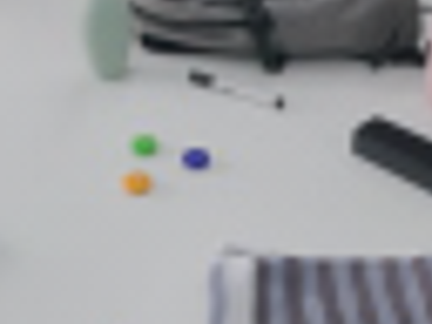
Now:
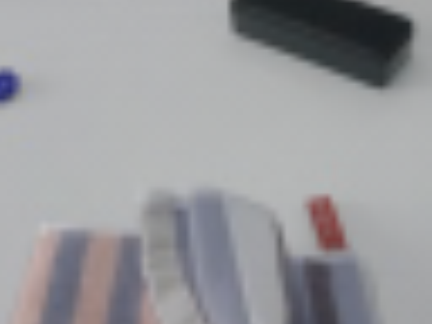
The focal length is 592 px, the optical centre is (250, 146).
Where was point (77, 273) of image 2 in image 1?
[269, 269]
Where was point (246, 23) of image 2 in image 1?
[361, 147]
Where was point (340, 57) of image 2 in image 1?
[418, 175]
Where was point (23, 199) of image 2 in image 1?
[222, 229]
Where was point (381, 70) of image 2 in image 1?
out of view
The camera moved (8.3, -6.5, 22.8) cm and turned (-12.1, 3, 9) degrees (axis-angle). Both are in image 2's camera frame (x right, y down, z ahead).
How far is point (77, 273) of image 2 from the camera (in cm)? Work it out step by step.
Same point in image 1: (269, 269)
Lens distortion: too large to triangulate
Depth ≈ 27.9 cm
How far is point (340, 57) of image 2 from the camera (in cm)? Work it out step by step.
Same point in image 1: (418, 175)
Lens distortion: too large to triangulate
Depth ≈ 39.5 cm
